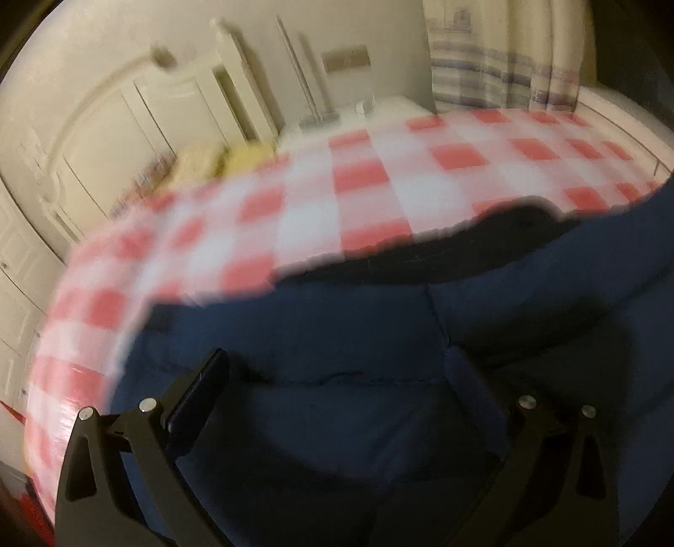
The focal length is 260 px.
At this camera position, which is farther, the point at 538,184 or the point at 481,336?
the point at 538,184

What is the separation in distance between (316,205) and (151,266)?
0.783 ft

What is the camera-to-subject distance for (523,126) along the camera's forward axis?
0.27 m

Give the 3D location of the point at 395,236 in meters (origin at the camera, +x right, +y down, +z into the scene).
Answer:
(0.047, -0.032, 0.201)

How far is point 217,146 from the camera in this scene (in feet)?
2.84

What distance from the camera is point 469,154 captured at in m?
0.24

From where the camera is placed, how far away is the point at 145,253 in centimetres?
30.5

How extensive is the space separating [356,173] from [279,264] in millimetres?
136

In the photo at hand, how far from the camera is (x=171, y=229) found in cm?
32.9

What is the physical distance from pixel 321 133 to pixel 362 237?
2.321ft

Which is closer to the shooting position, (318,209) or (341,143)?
(318,209)

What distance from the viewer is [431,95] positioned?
33.55 inches

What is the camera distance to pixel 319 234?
0.744 feet

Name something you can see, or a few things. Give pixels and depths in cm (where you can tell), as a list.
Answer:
- navy padded garment (379, 378)
- red-and-white checked cover (379, 168): 26.7 cm

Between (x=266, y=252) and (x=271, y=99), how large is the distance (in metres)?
0.91

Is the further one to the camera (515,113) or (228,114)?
(228,114)

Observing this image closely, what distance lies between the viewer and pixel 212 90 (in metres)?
0.71

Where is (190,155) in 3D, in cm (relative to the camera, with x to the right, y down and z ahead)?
(-54.8, -45.7, 79.4)
